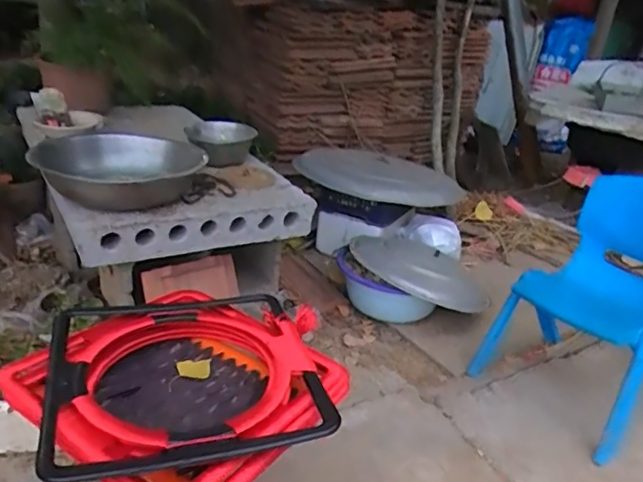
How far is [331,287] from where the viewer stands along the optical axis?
1825 mm

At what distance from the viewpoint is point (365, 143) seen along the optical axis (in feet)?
8.70

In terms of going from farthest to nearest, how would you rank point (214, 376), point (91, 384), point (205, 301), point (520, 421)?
point (520, 421) → point (205, 301) → point (214, 376) → point (91, 384)

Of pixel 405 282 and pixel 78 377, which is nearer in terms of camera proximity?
pixel 78 377

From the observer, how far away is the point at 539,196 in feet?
8.96

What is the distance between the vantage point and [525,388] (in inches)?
53.39

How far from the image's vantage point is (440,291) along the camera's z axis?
4.956ft

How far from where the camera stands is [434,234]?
6.184 feet

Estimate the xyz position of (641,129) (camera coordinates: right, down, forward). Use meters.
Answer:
(1.238, -0.430, 2.123)

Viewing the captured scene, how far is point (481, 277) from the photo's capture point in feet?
6.27

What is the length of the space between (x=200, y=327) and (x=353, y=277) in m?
0.74

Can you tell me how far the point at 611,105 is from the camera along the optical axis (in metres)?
2.22

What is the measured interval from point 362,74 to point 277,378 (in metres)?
1.96

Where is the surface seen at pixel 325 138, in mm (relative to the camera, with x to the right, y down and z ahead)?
(20, -482, 2597)

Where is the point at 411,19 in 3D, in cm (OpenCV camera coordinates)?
(39.6, -97.5, 243.5)

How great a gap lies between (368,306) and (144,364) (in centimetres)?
87.0

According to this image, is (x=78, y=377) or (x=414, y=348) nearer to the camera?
(x=78, y=377)

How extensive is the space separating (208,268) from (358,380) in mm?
455

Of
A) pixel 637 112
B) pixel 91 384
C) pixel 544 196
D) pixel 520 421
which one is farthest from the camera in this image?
pixel 544 196

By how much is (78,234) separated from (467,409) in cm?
92.1

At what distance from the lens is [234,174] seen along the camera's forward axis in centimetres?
130.2

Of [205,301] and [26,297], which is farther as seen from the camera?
[26,297]

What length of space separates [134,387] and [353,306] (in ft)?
3.35
